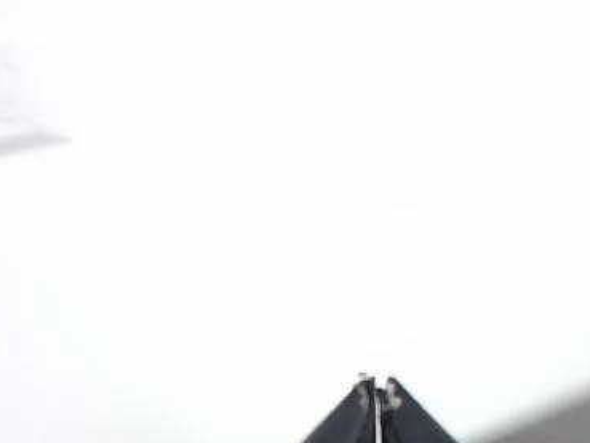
1. Could you check which is nearer to the camera, point (104, 47) or point (549, 13)?
point (104, 47)
2. what is distance between point (397, 325) and point (488, 103)
Measure in cm. Leave out the unit.
28.2
3. Between point (397, 325) and point (34, 58), which is at greater depth?
point (397, 325)
